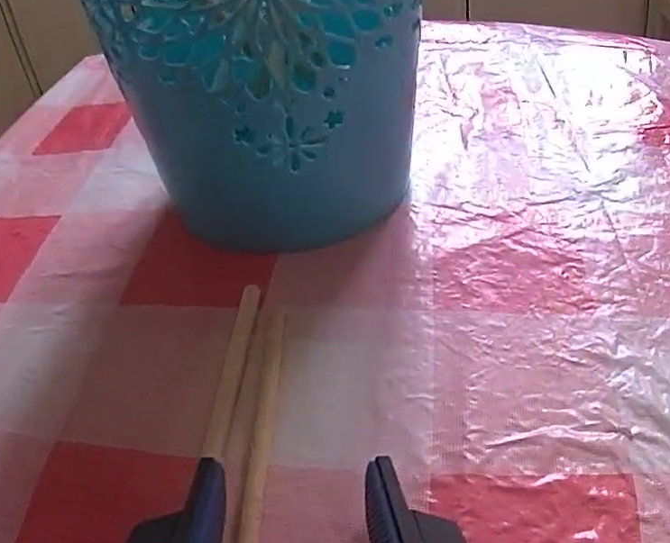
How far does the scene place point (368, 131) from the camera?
179mm

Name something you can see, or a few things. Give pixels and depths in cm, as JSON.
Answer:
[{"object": "red-and-white checked plastic tablecloth", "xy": [613, 368], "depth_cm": 15.1}, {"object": "teal perforated plastic bucket", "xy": [261, 35], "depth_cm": 14.3}]

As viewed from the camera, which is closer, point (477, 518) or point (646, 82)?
point (477, 518)

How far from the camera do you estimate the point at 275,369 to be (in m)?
0.163

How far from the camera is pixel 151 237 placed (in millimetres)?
218

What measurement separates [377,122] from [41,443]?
0.149 meters

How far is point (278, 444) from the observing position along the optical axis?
0.471 feet

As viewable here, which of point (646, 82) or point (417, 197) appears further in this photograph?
point (646, 82)

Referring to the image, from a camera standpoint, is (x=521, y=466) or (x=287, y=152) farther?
(x=287, y=152)

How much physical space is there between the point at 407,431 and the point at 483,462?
0.074 ft

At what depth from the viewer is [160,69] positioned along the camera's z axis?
153 millimetres

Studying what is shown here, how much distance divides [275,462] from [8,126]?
148.0 cm

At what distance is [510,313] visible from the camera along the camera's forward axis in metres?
0.172

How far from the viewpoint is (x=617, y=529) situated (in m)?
0.114

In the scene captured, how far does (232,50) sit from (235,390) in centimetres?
9.8

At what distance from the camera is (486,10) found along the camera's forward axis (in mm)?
1016

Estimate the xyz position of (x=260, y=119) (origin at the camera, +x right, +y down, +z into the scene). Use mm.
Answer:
(-22, -46, 163)

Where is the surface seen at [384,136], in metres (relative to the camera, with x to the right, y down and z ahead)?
(0.017, -0.047, 0.187)
